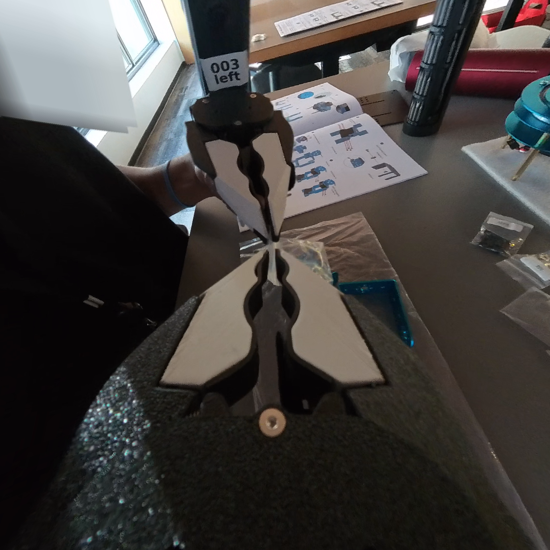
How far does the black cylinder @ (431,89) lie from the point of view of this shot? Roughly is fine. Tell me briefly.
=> The distance between the lens and the black cylinder @ (431,89) is 33 cm.
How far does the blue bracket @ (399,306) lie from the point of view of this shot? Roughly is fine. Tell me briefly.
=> The distance between the lens and the blue bracket @ (399,306) is 22 cm.
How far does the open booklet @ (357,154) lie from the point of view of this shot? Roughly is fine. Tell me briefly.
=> The distance between the lens and the open booklet @ (357,154) is 39 cm.
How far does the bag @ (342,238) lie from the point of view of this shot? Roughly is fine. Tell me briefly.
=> The distance between the lens and the bag @ (342,238) is 30 cm.
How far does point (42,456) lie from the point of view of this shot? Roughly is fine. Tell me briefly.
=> The distance between the lens and point (42,456) is 17 cm.
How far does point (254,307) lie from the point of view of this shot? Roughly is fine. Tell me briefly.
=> The distance between the lens and point (254,307) is 11 cm.
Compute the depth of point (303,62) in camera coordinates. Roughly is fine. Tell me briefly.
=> The distance from the camera to point (303,62) is 88 cm.
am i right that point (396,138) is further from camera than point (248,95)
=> yes
